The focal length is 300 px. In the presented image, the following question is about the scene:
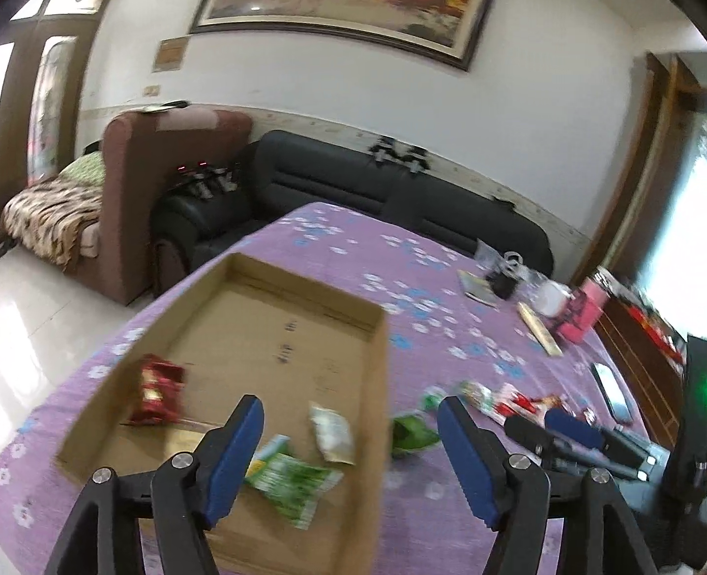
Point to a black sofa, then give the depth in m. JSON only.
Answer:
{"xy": [395, 197], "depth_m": 1.489}

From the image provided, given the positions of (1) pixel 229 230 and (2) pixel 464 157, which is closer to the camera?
(1) pixel 229 230

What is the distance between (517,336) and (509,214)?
1.286m

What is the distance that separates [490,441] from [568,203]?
2068mm

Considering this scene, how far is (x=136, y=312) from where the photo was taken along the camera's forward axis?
116.4 cm

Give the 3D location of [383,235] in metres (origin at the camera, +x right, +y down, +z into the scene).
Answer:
(0.070, -0.120, 0.693)

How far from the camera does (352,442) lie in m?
0.225

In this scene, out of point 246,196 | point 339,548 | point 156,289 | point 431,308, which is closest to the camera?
point 339,548

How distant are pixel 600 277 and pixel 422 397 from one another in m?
0.549

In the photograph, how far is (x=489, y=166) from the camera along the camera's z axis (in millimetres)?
1560

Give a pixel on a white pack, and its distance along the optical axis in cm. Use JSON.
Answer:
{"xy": [333, 431], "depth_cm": 20.8}

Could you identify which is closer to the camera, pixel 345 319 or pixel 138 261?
pixel 345 319

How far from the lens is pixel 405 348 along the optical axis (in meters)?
0.365

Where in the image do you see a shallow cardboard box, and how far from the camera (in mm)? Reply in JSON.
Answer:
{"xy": [277, 295], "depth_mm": 357}

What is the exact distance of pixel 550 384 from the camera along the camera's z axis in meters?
0.393

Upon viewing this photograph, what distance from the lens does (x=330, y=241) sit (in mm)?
571

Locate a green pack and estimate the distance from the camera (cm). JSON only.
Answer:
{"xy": [291, 477], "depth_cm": 15.7}

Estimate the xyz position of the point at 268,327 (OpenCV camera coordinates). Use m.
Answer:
(-0.090, 0.041, 0.307)

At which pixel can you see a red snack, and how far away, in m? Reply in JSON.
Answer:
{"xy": [156, 396], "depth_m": 0.166}

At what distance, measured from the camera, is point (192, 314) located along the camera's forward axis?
27.7cm

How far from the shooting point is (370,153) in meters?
1.597

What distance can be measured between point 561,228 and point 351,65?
1.637 meters
